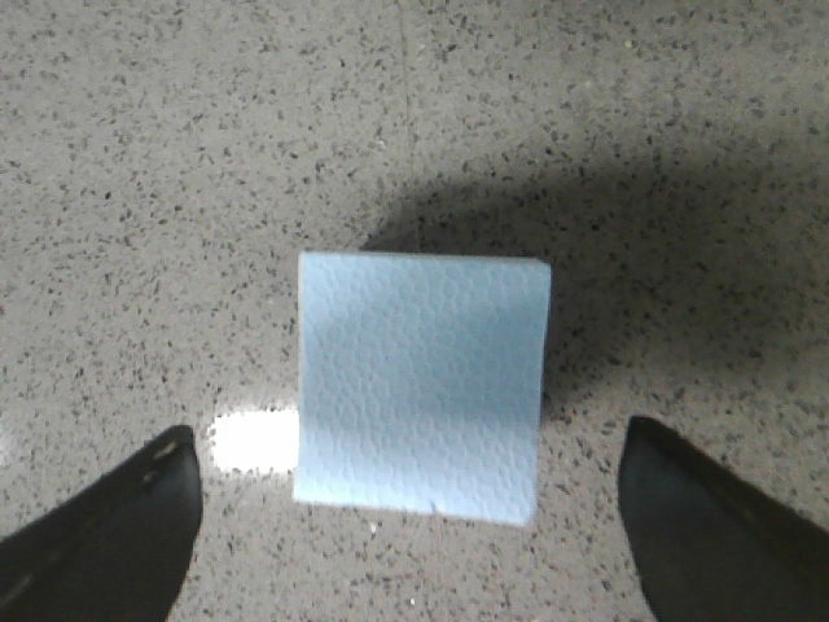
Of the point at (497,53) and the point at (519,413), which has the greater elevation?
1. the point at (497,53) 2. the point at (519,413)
2.
